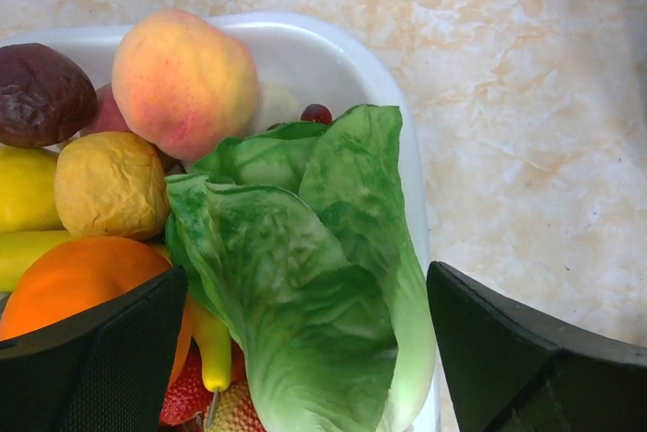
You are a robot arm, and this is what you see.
the orange-pink peach at pixel (184, 83) lateral displacement (cm; use signs: + is right): -6
the yellow fruit at pixel (12, 179) fingertip range (cm): 18
gripper advance to level with the orange-pink peach at pixel (184, 83) (cm): 9
